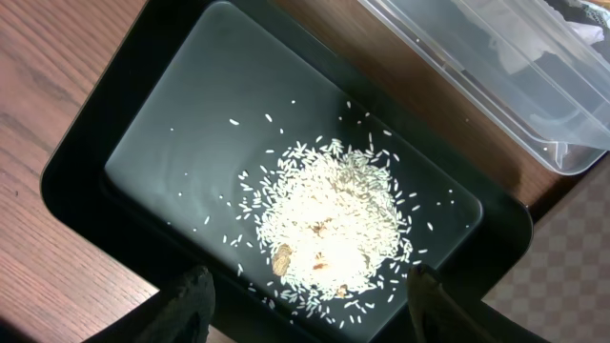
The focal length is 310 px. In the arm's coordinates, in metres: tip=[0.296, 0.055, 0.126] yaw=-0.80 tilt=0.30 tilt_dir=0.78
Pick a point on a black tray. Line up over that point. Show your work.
Black tray: pixel (251, 62)
Spot straight below the gripper: (306, 191)
Offset right in the picture ≈ -0.039 m
Offset up in the picture ≈ 0.089 m
Picture right, in the arm's axes = (cos(yaw), sin(yaw)) = (cos(-0.80), sin(-0.80)) = (0.697, -0.717)
Picture up, in the arm's axes = (-sin(yaw), cos(yaw)) = (0.717, 0.697)
Move = offset right × picture right + offset up × picture up = -0.039 × (0.697, -0.717) + 0.089 × (0.717, 0.697) = (0.037, 0.090) m
New position = tip + move = (0.296, 0.055) + (0.037, 0.090) = (0.333, 0.145) m
Distance to move = √(0.037² + 0.090²) = 0.097 m
Lined up before the move (within 0.02 m)? 0.097 ≥ 0.02, so no
